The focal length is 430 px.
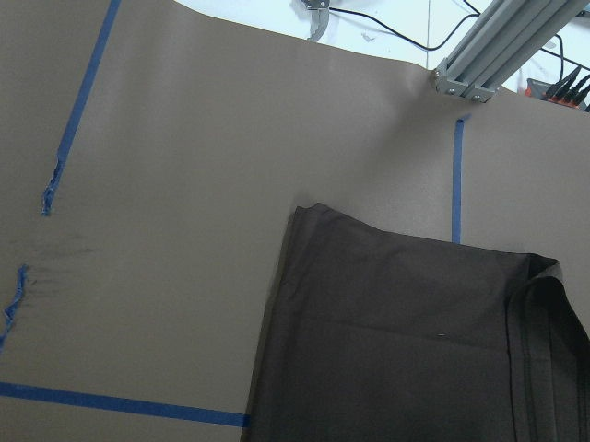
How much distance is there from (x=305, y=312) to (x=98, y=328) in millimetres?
179

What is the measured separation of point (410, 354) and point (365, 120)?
0.250 metres

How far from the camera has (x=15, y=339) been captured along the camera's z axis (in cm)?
34.8

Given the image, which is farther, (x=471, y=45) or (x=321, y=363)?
(x=471, y=45)

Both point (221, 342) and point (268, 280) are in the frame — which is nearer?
point (221, 342)

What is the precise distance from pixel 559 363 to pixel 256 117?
1.297 feet

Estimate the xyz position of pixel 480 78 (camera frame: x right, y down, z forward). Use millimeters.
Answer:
(203, -159, 469)

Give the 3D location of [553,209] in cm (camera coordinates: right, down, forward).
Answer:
(29.2, -1.6, 48.5)

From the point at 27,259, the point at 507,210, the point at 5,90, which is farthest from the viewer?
the point at 507,210

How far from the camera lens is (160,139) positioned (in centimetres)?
42.3

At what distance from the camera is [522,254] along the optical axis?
18.10 inches

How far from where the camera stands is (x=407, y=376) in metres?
0.397

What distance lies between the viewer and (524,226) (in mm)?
471

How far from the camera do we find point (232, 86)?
0.455 m

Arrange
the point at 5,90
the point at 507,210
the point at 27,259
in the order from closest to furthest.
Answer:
the point at 27,259
the point at 5,90
the point at 507,210

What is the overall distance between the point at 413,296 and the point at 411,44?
1.383 ft

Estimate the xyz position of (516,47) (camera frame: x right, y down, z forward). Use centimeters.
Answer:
(21.6, -17.2, 41.7)

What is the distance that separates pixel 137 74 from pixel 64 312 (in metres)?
0.243

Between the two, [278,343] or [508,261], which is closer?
[278,343]

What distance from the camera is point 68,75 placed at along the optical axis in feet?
1.393

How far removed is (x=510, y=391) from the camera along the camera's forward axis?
1.347 feet

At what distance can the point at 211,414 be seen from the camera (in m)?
0.358

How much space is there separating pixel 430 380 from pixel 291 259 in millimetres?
172
